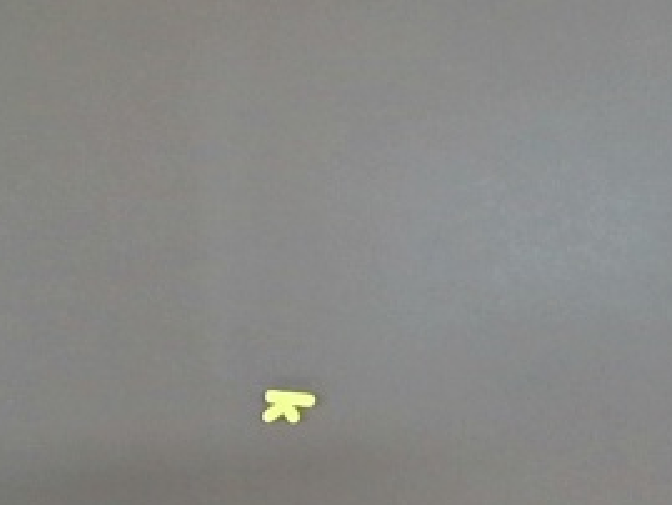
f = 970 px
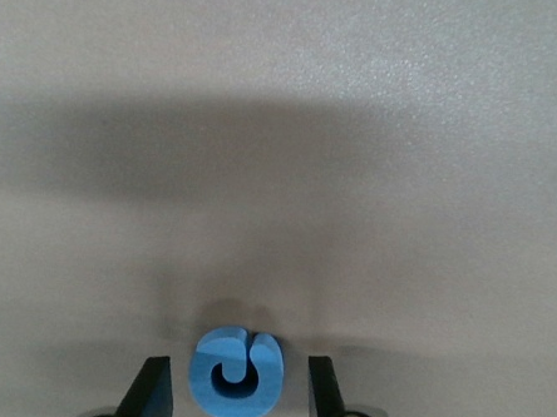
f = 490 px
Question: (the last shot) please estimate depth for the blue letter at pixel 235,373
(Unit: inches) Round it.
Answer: 6 inches

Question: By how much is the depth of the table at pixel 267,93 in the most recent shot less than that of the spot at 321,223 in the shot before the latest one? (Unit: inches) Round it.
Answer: 20 inches

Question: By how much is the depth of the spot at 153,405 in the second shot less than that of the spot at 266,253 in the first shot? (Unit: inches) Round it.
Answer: 21 inches

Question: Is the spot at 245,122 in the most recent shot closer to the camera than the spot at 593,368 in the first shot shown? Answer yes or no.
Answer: Yes

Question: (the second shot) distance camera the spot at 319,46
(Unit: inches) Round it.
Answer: 6 inches

